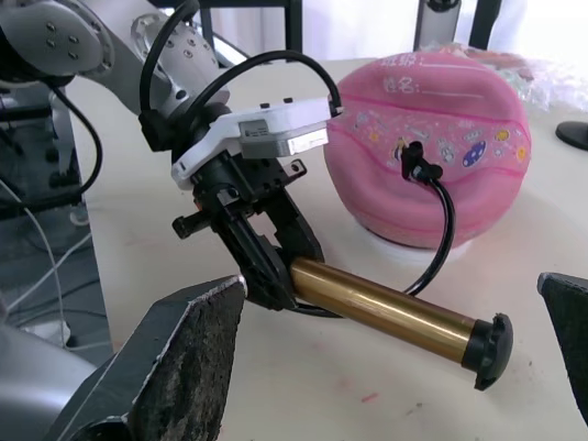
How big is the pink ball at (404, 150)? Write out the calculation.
True size: about 15.5 cm
Edges: (324, 150), (530, 150)
Size in the image = 530 - 324 = 206 px
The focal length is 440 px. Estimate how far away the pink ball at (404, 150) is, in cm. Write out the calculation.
Distance = focal length * true size / size in the image = 440 * 15.5 / 206 = 33.1 cm
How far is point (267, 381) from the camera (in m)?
0.259
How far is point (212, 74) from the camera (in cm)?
27.6
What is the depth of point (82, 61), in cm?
25.8
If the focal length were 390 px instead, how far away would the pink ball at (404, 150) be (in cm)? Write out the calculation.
Distance = focal length * true size / size in the image = 390 * 15.5 / 206 = 29.3 cm
